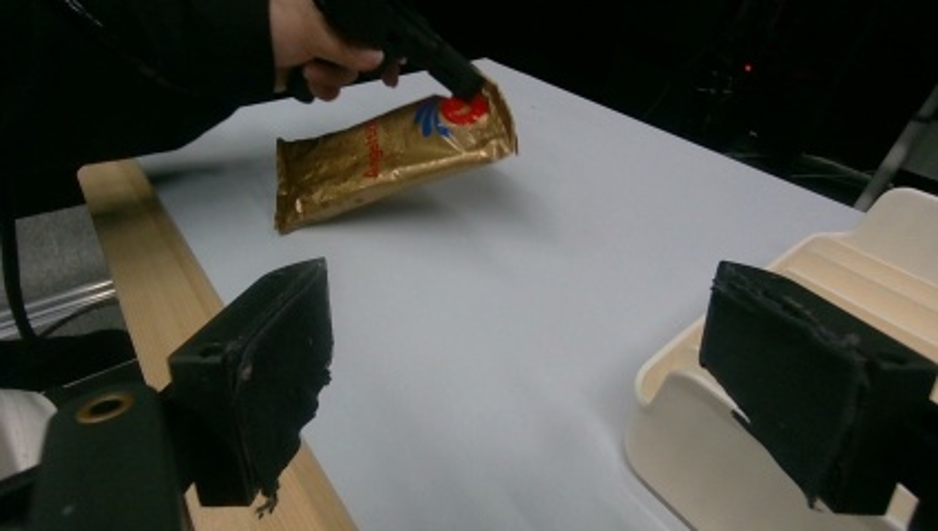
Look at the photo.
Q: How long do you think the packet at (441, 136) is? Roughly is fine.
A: 8in.
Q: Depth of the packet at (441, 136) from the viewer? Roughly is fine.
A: 15in.
